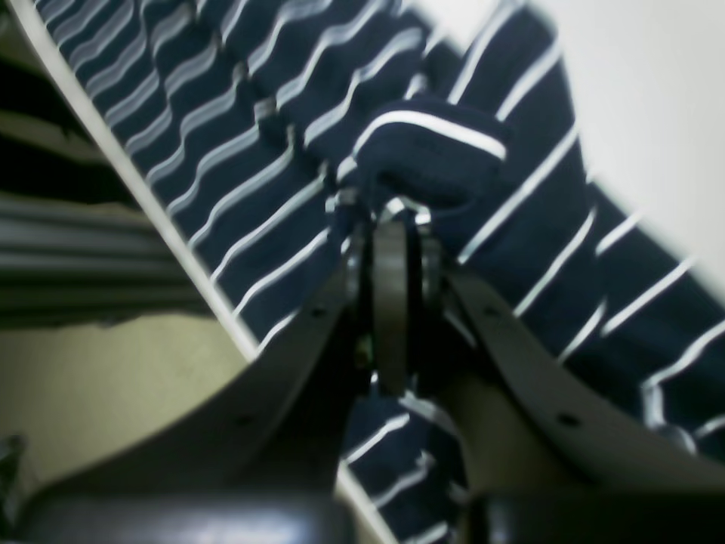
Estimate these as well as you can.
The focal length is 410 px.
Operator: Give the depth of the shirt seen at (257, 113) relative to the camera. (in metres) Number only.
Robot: 0.248
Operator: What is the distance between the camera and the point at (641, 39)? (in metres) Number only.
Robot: 0.189
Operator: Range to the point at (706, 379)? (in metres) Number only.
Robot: 0.166
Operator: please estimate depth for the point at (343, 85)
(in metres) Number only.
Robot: 0.229
